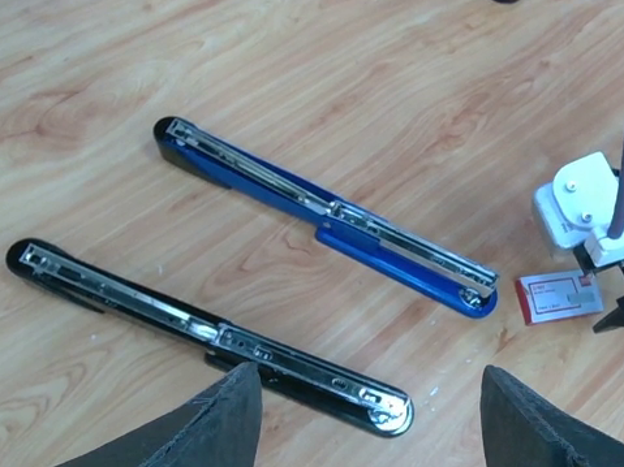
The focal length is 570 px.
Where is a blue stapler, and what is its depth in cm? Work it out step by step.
Position in the image: (327, 219)
Edges: (315, 235), (336, 194)
Size in the image = sqrt((336 - 315)^2 + (235 - 194)^2) = 46 px
Actual size: about 3.5 cm
Depth = focal length * actual size / size in the image = 570 * 3.5 / 46 = 43.4 cm
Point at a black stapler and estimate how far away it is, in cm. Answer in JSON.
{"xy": [205, 332], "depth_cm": 37.2}
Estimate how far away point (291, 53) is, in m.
0.486
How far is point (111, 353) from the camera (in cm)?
37.9
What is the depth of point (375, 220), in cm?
42.4
